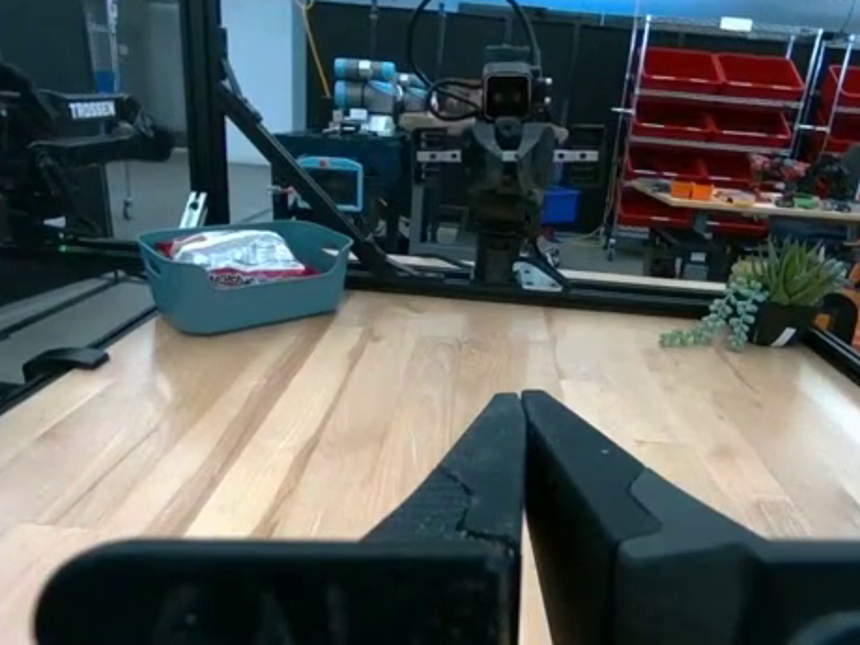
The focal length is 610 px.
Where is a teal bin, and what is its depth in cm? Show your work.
Position in the image: (240, 296)
Edges: (150, 283), (344, 272)
Size in the image = √((344 − 150)² + (283 − 272)²) = 194 px
True size ≈ 19.0 cm
Distance from the camera = focal length × true size / size in the image = 610 × 19.0 / 194 = 59.7 cm
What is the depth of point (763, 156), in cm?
345.8
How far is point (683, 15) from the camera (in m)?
3.83
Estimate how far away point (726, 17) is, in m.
3.83
